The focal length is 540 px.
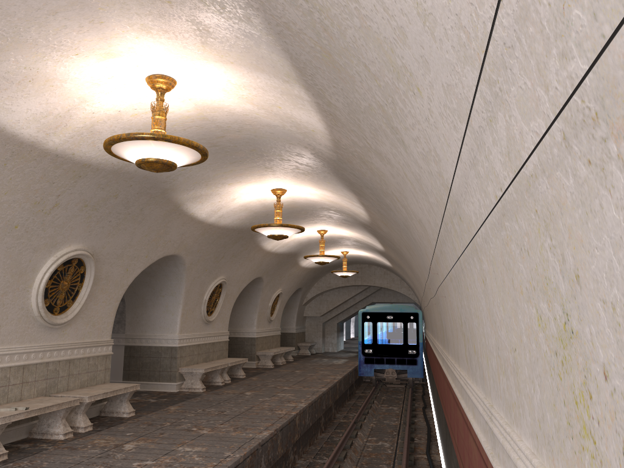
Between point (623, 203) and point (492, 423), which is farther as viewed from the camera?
point (492, 423)

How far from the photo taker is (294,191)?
10.2 m

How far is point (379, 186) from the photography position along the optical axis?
6.03 metres

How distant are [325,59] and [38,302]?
19.3 ft

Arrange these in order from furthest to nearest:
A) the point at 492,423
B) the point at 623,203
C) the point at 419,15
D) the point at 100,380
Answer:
1. the point at 100,380
2. the point at 492,423
3. the point at 419,15
4. the point at 623,203

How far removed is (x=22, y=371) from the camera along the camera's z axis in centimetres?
726

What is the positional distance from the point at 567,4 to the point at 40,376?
27.4ft

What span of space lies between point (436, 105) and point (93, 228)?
7050mm

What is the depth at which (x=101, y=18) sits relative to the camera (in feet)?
14.3

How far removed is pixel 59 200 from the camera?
6.95m

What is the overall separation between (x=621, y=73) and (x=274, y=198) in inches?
403

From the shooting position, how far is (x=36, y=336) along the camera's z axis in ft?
24.7

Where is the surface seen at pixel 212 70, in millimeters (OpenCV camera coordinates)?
(-944, -1550, 5118)

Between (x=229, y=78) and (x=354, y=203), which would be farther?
(x=354, y=203)

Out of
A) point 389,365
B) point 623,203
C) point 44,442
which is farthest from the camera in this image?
point 389,365

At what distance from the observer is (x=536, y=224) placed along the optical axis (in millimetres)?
1244

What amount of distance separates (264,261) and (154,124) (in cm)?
1058

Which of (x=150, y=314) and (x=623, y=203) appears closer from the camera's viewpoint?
(x=623, y=203)

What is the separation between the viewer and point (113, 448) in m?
6.74

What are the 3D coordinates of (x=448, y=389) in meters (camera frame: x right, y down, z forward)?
(1.68, 1.92, 6.66)

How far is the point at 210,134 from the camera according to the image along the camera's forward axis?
23.2ft

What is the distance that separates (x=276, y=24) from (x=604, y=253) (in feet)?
10.1

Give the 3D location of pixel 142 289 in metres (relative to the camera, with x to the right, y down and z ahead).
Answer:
(-3.80, 1.25, 12.14)
